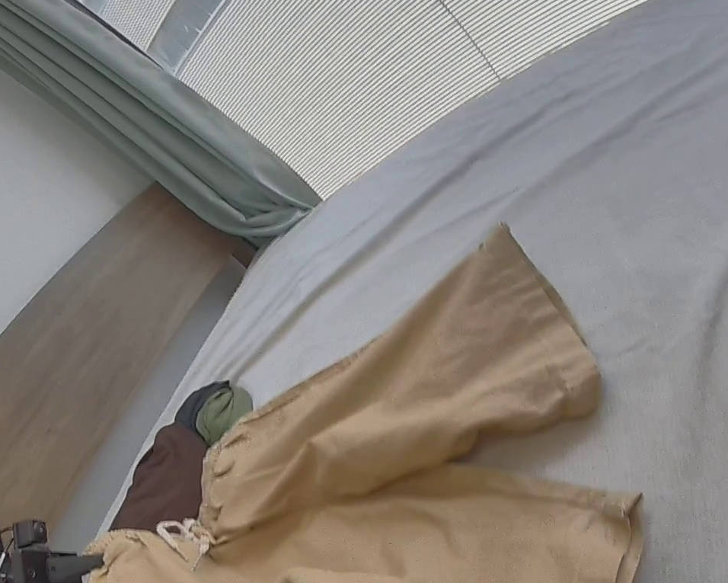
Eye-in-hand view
estimated depth of pixel [173, 414] (cm)	83.3
point-to-point distance pixel [529, 453]–pixel [78, 283] (cm)	121.1
nearer the camera, pixel [103, 562] or pixel [658, 441]	pixel [658, 441]
range to pixel [46, 208] (cm)	105.5
